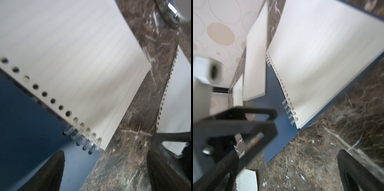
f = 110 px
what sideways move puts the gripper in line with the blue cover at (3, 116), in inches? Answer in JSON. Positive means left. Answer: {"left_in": 3.4}
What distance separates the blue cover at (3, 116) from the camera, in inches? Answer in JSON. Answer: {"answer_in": 3.5}
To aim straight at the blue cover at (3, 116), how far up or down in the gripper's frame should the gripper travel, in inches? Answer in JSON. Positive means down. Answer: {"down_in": -1.3}
